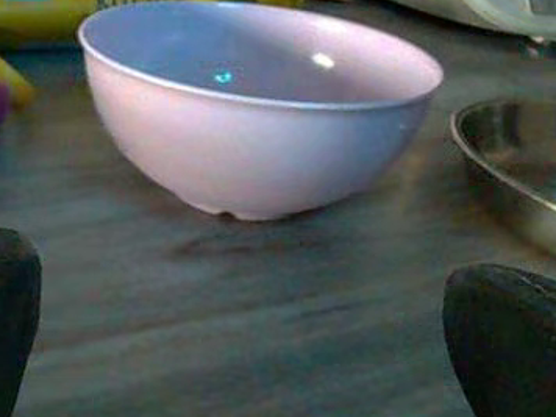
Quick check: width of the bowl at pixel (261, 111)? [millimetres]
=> 113 mm
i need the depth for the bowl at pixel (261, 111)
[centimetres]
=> 19 cm
